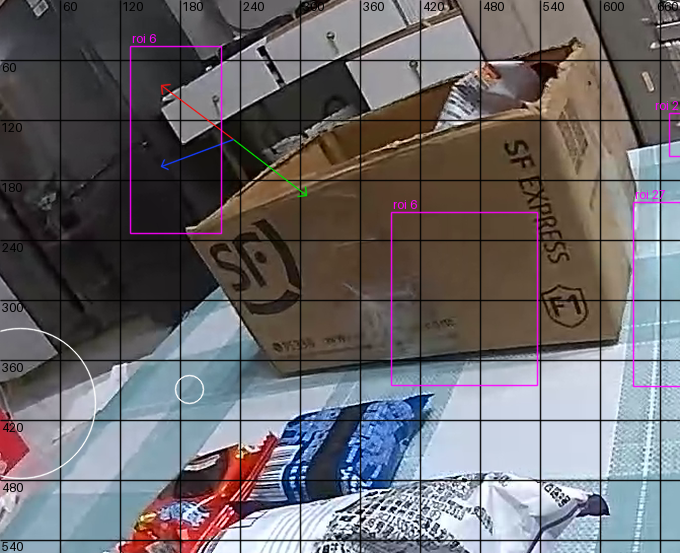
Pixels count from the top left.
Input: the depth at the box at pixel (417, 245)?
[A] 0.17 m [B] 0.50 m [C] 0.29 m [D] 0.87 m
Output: [C] 0.29 m
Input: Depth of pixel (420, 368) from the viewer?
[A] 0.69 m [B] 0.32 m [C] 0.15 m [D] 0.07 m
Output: [B] 0.32 m
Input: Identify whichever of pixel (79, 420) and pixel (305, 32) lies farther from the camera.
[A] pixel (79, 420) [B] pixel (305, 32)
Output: [B] pixel (305, 32)
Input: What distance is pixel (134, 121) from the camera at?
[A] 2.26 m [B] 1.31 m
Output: [A] 2.26 m
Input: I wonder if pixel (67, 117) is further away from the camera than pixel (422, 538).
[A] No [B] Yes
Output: [B] Yes
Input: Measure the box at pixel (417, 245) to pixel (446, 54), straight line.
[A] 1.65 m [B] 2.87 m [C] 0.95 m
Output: [A] 1.65 m
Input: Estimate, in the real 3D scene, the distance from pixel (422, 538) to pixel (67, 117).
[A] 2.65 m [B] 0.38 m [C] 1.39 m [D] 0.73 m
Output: [A] 2.65 m
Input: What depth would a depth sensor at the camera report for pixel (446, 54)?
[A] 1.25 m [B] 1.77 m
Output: [B] 1.77 m
